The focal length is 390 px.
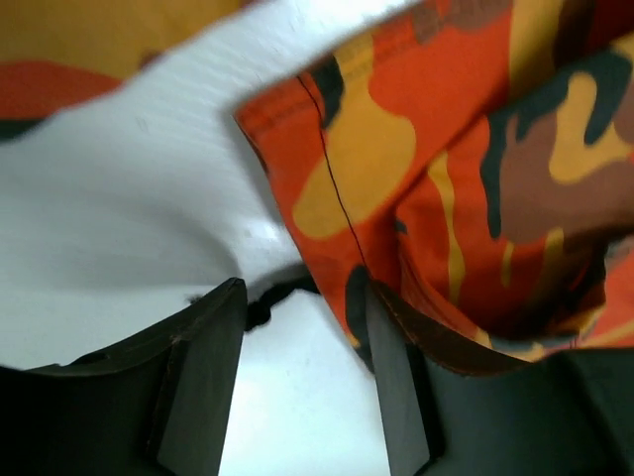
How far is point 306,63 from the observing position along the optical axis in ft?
0.391

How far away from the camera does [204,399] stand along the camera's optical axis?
93 millimetres

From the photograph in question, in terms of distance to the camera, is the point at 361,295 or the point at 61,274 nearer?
the point at 61,274

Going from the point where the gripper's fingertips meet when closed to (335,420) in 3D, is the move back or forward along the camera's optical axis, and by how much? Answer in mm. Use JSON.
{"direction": "forward", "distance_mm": 78}

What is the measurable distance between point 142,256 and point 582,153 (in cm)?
17.4

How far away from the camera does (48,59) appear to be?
0.319 ft

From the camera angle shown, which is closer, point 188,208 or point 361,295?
point 188,208

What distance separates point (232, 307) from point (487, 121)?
11.0 cm

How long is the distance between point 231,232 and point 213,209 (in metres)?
0.011

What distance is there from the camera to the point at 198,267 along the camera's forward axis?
0.143 metres

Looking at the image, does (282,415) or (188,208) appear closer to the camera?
(188,208)

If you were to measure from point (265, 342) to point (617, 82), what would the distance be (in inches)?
6.74

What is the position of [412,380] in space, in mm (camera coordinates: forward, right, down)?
(71, 17, 25)

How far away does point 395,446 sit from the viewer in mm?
89

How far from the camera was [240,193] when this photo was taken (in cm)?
13.4

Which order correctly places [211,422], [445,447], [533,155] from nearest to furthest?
[445,447] → [211,422] → [533,155]

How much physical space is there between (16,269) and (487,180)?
0.168 meters

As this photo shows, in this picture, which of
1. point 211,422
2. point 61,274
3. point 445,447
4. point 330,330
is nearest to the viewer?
point 445,447

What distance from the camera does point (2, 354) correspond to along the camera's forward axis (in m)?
0.134

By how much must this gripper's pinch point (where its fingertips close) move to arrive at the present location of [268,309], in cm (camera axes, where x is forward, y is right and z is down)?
(1.6, -1.6, 1.2)

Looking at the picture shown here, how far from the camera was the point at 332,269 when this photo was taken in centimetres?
15.7

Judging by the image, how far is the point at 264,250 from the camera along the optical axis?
0.149m

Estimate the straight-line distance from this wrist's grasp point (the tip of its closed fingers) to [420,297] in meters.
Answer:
0.047

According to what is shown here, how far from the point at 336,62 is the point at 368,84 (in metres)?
0.012

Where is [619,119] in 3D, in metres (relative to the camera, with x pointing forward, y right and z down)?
(0.148, 0.116, -0.048)

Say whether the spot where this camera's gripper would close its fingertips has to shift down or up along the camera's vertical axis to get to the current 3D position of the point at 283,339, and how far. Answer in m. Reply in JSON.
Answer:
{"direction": "down", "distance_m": 0.028}

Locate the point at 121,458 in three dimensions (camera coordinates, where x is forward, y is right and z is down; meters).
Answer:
(0.061, -0.032, 0.034)
